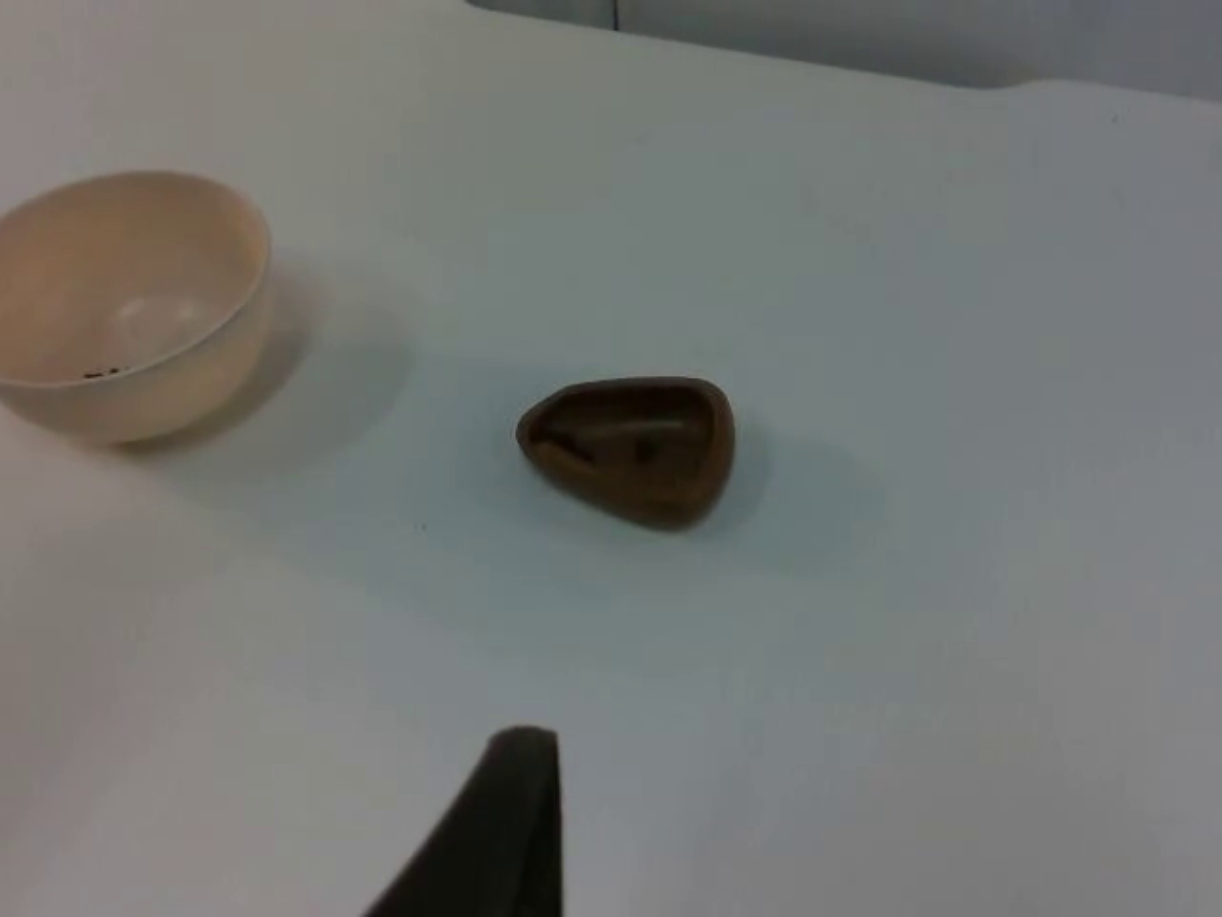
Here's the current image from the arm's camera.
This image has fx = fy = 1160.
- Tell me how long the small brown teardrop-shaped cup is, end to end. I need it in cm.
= 9.0
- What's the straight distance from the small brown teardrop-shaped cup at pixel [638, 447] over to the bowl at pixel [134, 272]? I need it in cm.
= 27.2
